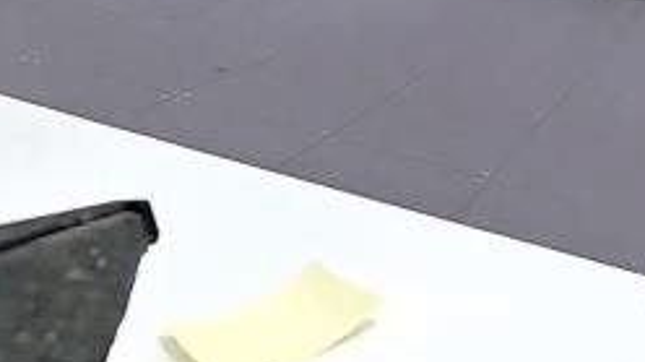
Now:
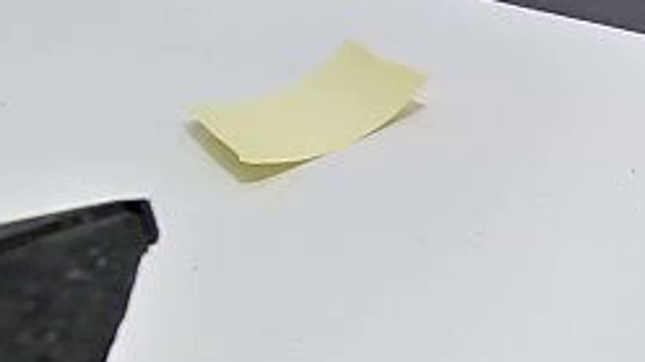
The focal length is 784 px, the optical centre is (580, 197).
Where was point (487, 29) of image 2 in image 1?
[440, 249]
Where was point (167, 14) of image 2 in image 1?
hidden
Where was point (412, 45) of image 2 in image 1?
[371, 263]
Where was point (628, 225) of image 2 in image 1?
out of view
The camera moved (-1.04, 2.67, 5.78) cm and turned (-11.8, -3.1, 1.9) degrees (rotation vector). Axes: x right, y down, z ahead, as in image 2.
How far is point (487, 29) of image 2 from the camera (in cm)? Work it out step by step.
Same point in image 1: (440, 249)
Lens distortion: small
With the camera's turn undone = (440, 249) rotated by (11.8, 3.1, -1.9) degrees = (482, 91)
Disparity in y = 91 - 29 = 62 px
Pixels from centre = 91 - 197 = -106 px
Depth = (focal length * move down - pixels from centre * move ahead) / disparity = (784 * 2.67 - (-106) * 5.78) / 62 = (2093.28 - (-612.68)) / 62 = 2705.96 / 62 = 43.6 cm
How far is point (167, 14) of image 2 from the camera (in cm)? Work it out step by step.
Same point in image 1: hidden, so can't triangulate
Depth ≈ 42.8 cm
